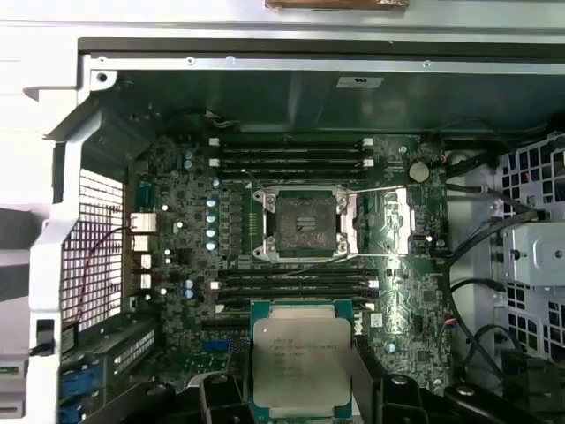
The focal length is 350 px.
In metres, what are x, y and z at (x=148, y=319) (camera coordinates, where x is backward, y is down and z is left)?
(-0.319, 0.095, 0.121)

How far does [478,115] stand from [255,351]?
11.06 inches

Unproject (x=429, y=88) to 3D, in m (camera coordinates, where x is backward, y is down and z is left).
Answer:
(-0.237, -0.086, -0.101)

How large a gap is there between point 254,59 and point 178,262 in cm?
20.8

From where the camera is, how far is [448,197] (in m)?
0.368

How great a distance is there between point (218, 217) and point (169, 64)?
0.168 m

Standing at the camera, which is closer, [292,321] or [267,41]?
[292,321]

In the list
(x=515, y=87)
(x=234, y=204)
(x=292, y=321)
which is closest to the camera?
(x=292, y=321)

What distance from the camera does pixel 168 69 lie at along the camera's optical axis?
0.199m

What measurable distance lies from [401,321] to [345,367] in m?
0.215

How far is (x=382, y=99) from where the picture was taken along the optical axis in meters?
0.265

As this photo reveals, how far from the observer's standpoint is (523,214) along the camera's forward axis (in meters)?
0.284

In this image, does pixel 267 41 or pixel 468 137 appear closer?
pixel 267 41

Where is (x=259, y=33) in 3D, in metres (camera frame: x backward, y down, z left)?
(-0.380, -0.199, 0.023)

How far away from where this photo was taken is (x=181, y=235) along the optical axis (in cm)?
34.0

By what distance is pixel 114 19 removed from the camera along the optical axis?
37.4cm

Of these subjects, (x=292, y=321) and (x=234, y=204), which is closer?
(x=292, y=321)

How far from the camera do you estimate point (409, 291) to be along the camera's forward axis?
0.345 meters

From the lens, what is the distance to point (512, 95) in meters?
0.249

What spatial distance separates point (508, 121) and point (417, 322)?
0.207 metres

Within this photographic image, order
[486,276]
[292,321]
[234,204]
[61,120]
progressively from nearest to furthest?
[292,321] → [61,120] → [234,204] → [486,276]

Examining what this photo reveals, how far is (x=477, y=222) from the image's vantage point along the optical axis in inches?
14.40
